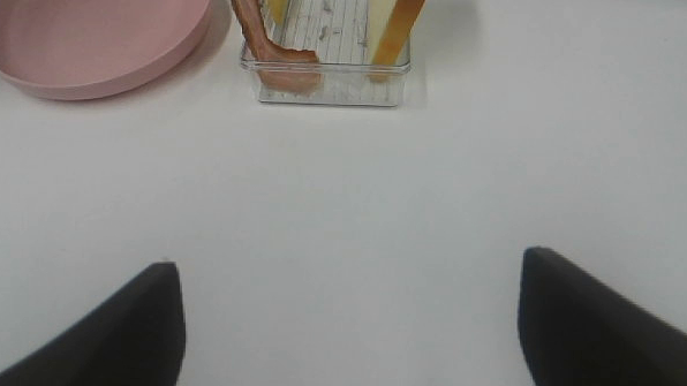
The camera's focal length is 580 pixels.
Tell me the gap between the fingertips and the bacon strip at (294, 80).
0.345 m.

